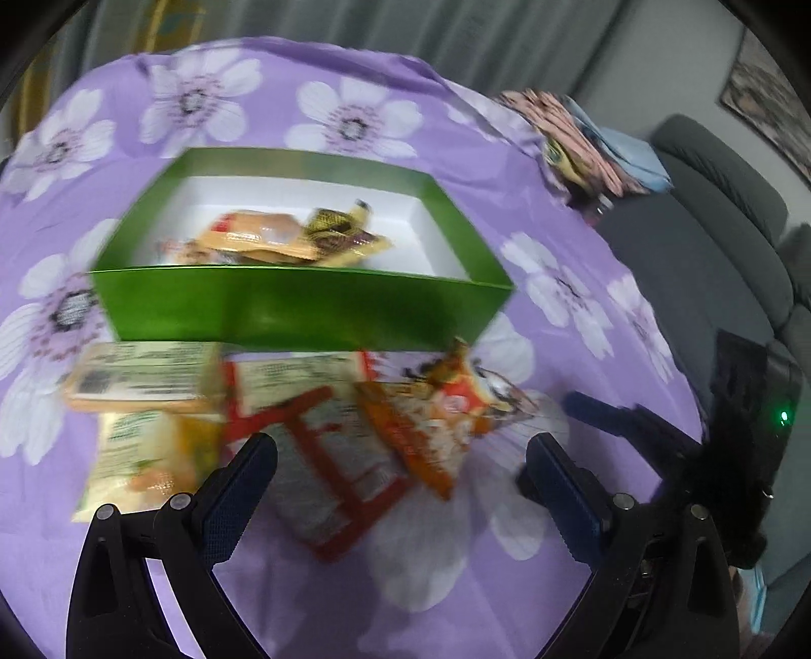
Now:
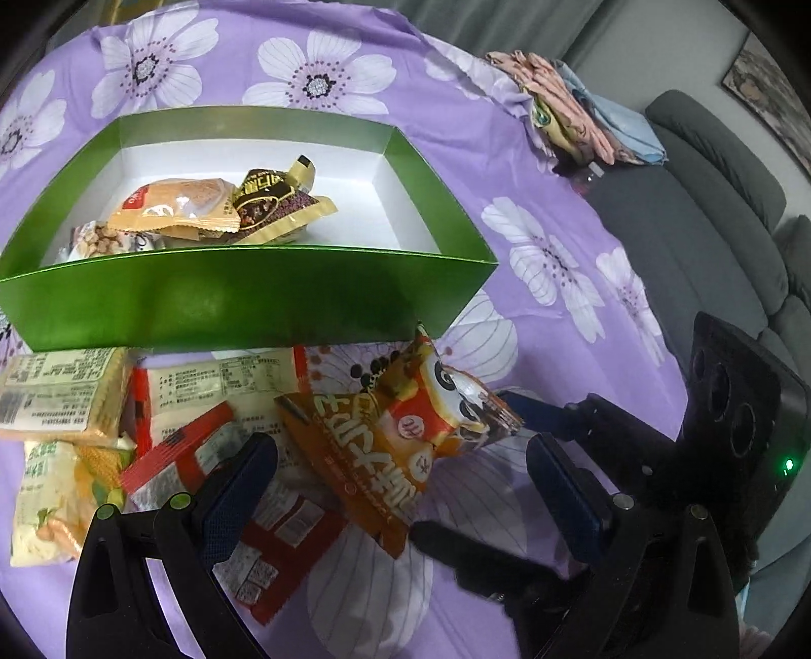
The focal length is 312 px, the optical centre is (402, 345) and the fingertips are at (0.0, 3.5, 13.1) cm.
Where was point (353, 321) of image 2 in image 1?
[403, 333]
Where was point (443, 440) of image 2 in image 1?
[480, 414]
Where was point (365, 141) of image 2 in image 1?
[403, 186]
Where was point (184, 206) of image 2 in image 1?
[266, 235]
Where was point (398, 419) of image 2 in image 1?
[445, 398]
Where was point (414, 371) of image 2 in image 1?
[456, 366]
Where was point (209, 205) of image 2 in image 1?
[288, 236]
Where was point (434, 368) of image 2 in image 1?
[472, 362]
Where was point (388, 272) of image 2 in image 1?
[430, 294]
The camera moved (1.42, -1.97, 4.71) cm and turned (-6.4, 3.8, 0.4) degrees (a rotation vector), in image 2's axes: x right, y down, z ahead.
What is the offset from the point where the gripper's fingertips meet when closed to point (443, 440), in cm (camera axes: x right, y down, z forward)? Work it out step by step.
Same point in image 1: (480, 414)
Lens distortion: small
With the camera's turn undone = (480, 414) rotated by (6.4, -3.8, -0.4) degrees = (457, 377)
Disparity in y = 377 - 440 = -63 px
Pixels from centre = 377 - 345 = 32 px
Depth = (focal length × move down - pixels from centre × move ahead) / disparity = (312 × (-1.97) - 32 × 4.71) / (-63) = (-614.64 - 150.72) / (-63) = -765.36 / (-63) = 12.1 cm
Right of the camera = (x - centre x) × depth / focal length = (443 - 402) × 12.1 / 312 = 1.6 cm
Down from the camera = (y - centre y) × depth / focal length = (440 - 345) × 12.1 / 312 = 3.7 cm
From the fingertips = (right, down, depth) - fingertips = (1.6, 3.7, 12.1) - (0.0, 3.5, 13.1) = (1.6, 0.2, -1.0) cm
Is that point where the fingertips would close? yes
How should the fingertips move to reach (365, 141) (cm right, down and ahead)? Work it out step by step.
Same point in image 1: (403, 186)
Lens distortion: too large to triangulate
Depth by eye ≈ 24.6 cm
Right of the camera ≈ -3.5 cm
Down from the camera ≈ -19.2 cm
From the fingertips = (right, down, depth) - fingertips = (-3.5, -19.2, 24.6) - (0.0, 3.5, 13.1) = (-3.5, -22.7, 11.5) cm
Is that point where the fingertips would close? no
